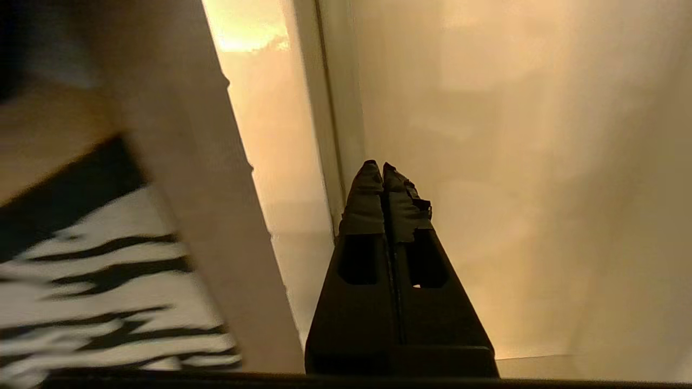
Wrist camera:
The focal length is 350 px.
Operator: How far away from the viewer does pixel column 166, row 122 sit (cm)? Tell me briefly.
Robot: Around 50.2 centimeters.
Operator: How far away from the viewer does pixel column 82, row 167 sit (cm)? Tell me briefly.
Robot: Around 53.0 centimeters.
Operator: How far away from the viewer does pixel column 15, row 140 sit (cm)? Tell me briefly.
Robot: Around 50.4 centimeters.
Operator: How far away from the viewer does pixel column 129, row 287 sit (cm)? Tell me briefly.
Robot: Around 65.8 centimeters.
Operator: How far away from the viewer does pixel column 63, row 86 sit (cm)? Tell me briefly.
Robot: Around 47.0 centimeters.
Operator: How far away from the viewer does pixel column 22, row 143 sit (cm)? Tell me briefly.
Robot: Around 50.6 centimeters.
